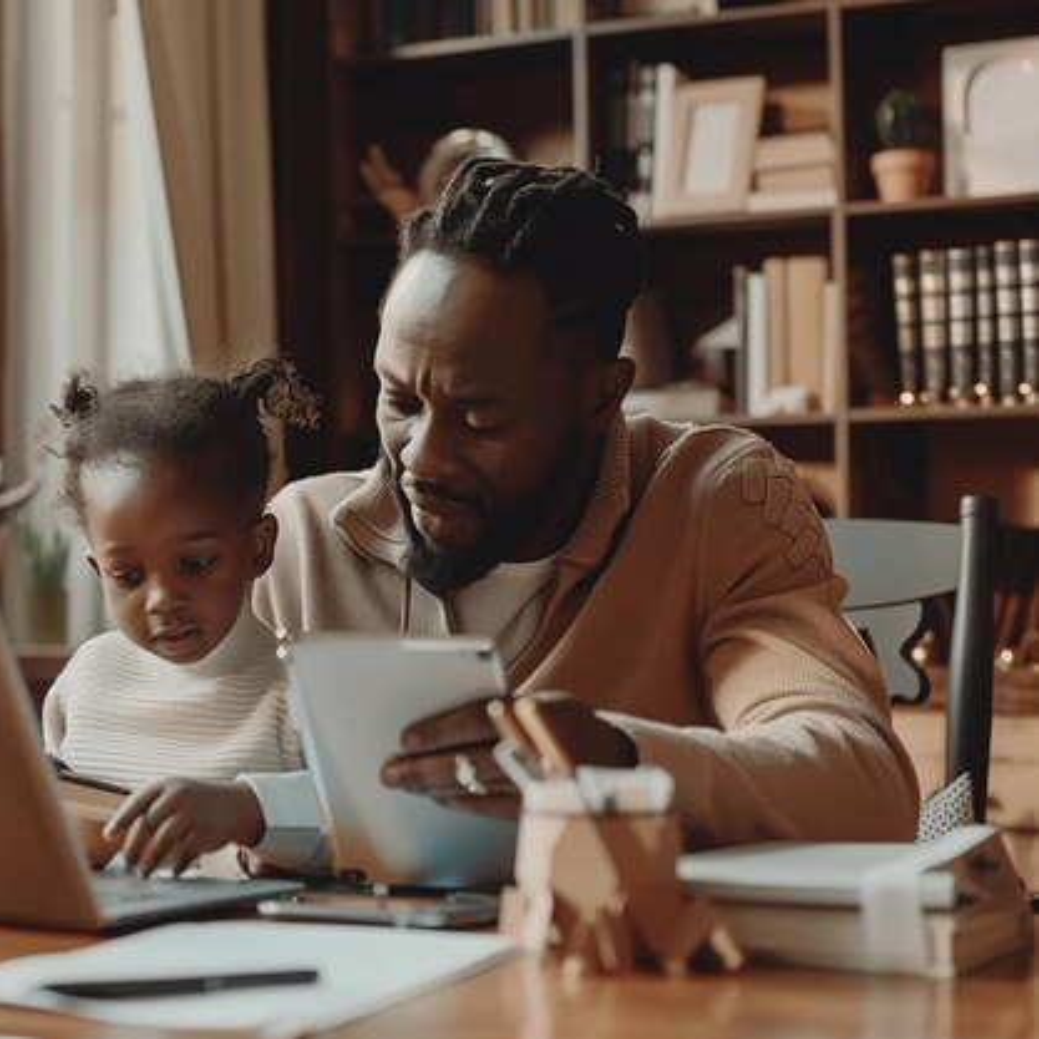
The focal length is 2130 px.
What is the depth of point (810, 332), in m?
3.516
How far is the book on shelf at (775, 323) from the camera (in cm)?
352.9
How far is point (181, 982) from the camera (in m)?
0.894
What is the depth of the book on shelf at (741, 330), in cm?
359.0
